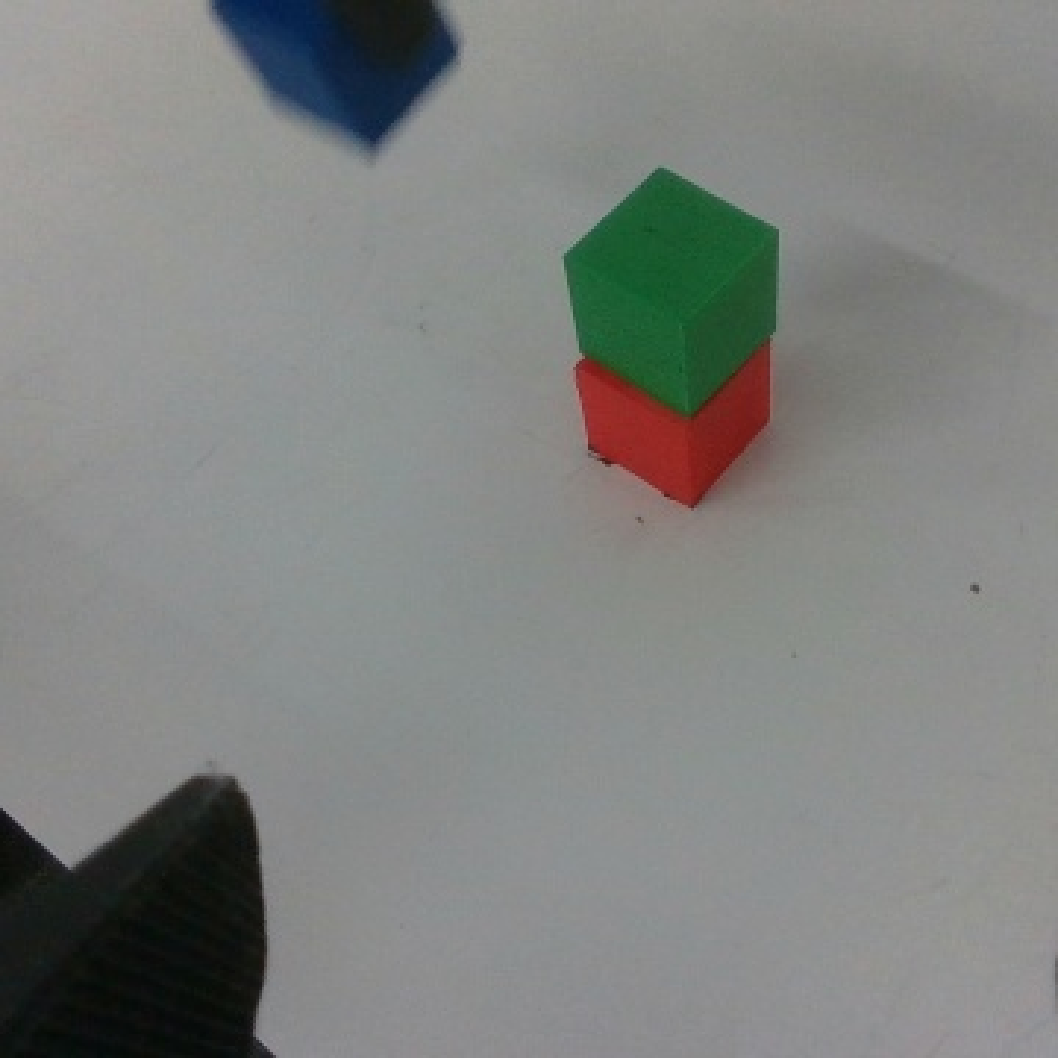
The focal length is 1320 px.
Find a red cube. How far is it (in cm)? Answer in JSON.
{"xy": [677, 451], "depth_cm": 46.1}
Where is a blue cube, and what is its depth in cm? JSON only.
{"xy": [348, 57], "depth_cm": 37.0}
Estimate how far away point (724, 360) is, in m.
0.44
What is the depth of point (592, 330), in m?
0.44
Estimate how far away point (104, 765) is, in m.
0.45
